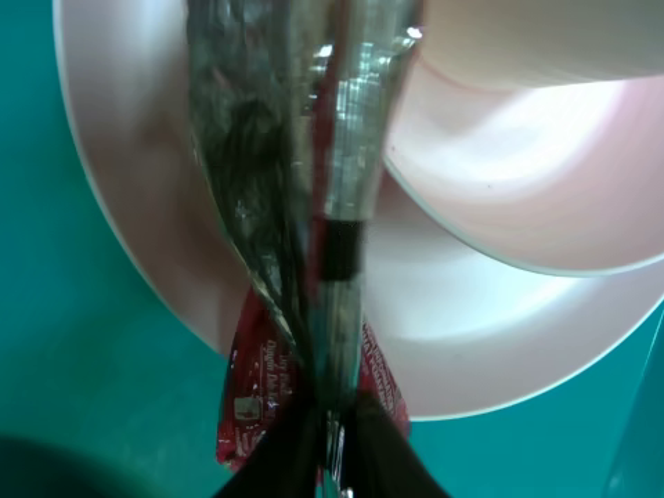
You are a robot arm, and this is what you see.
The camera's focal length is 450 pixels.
### What distance is the surface at (234, 121) from the camera at? Answer in mm. Just the number.
84

### Say whether the surface at (151, 126) sits closer to the lens than the surface at (429, 406) does.
Yes

### From where this photo was taken, how far away is the surface at (549, 447)? Answer in mm. Just the number.
161

### Need to know the nearer one: the surface at (569, 91) or the surface at (361, 112).
surface at (361, 112)

